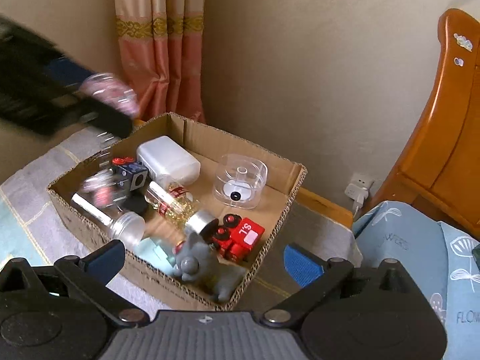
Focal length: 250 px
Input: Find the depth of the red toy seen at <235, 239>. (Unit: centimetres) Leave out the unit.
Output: 27.6
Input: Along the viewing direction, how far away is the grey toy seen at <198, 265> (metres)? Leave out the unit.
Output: 0.228
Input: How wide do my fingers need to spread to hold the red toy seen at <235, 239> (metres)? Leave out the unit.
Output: 0.045
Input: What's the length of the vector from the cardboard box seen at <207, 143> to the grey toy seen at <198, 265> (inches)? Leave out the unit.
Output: 9.4
